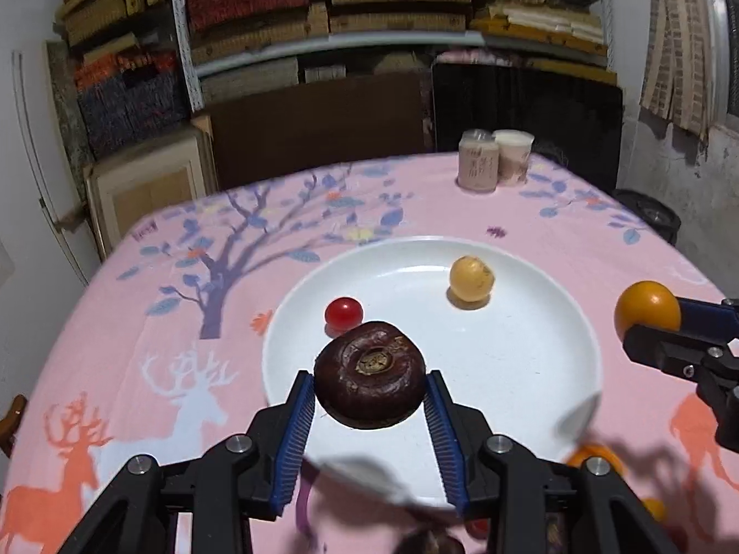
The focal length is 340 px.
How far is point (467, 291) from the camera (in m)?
0.286
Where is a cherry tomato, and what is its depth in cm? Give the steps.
Position in the image: (343, 312)
Endpoints: (325, 324), (361, 305)
Size in the image = √((361 − 325)² + (324 − 305)²) = 41 px
Physical size ≈ 3.3 cm
Distance from the camera = focal length × physical size ÷ size in the image = 340 × 3.3 ÷ 41 = 27.4 cm
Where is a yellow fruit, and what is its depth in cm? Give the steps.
Position in the image: (470, 276)
Endpoints: (450, 269), (491, 289)
Size in the image = √((491 − 450)² + (289 − 269)²) = 46 px
Physical size ≈ 4.1 cm
Distance from the camera = focal length × physical size ÷ size in the image = 340 × 4.1 ÷ 46 = 30.3 cm
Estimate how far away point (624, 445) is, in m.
0.180
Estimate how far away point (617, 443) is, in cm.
18.4
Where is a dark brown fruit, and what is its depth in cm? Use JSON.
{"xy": [370, 375], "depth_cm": 11.6}
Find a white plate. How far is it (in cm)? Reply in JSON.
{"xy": [566, 320], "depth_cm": 25.3}
